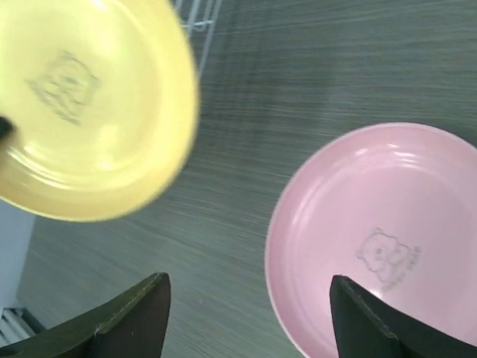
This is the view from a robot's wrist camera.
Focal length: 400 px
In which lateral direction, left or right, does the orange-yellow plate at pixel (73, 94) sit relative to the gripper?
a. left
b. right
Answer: a.
